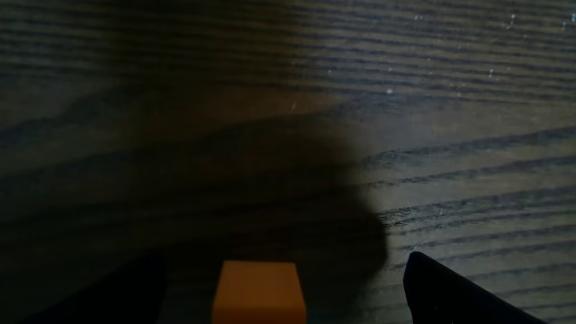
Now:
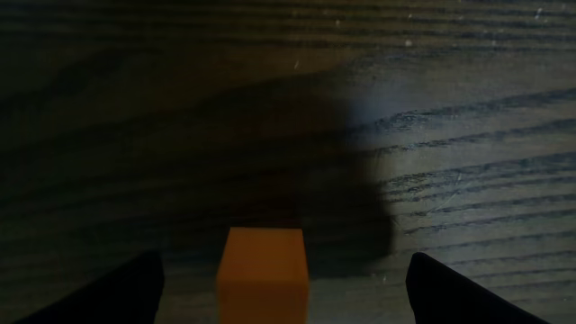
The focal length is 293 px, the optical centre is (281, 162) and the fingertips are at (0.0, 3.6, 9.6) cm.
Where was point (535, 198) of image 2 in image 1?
[509, 233]
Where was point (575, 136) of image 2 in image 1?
[534, 175]
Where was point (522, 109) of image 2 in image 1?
[488, 150]
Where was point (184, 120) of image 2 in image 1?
[188, 151]
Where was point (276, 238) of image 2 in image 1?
[272, 267]
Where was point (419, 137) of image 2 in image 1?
[403, 173]
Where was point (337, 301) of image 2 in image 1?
out of view
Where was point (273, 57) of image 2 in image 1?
[272, 98]
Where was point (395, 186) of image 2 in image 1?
[383, 220]
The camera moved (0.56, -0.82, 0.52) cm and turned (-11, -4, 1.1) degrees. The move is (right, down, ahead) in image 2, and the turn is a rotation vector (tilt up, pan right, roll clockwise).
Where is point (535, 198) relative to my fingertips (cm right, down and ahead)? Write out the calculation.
Match in image 1: (509, 233)
Lens distortion: small
Without the rotation = (509, 233) rotated by (11, 4, -1.1) degrees = (538, 173)
Disparity in y = 173 - 198 = -25 px
Pixels from centre = 173 - 162 = 11 px
Depth = (focal length × move down - pixels from centre × move ahead) / disparity = (293 × (-0.82) - 11 × 0.52) / (-25) = (-240.26 - 5.72) / (-25) = -245.98 / (-25) = 9.8 cm
Right of the camera = (x - centre x) × depth / focal length = (535 - 281) × 9.8 / 293 = 8.5 cm
Down from the camera = (y - centre y) × depth / focal length = (198 - 162) × 9.8 / 293 = 1.2 cm
From the fingertips = (right, down, depth) - fingertips = (8.5, 1.2, 9.8) - (0.0, 3.6, 9.6) = (8.5, -2.4, 0.2) cm
Would the fingertips close on that exact spot? no
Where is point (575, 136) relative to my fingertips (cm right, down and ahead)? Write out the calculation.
Match in image 1: (534, 175)
Lens distortion: small
Without the rotation = (534, 175) rotated by (11, 4, -1.1) degrees = (575, 112)
Disparity in y = 112 - 136 = -24 px
Pixels from centre = 112 - 162 = -50 px
Depth = (focal length × move down - pixels from centre × move ahead) / disparity = (293 × (-0.82) - (-50) × 0.52) / (-24) = (-240.26 - (-26)) / (-24) = -214.26 / (-24) = 8.9 cm
Right of the camera = (x - centre x) × depth / focal length = (575 - 281) × 8.9 / 293 = 8.9 cm
Down from the camera = (y - centre y) × depth / focal length = (136 - 162) × 8.9 / 293 = -0.8 cm
From the fingertips = (right, down, depth) - fingertips = (8.9, -0.8, 8.9) - (0.0, 3.6, 9.6) = (8.9, -4.4, -0.7) cm
Would the fingertips close on that exact spot? no
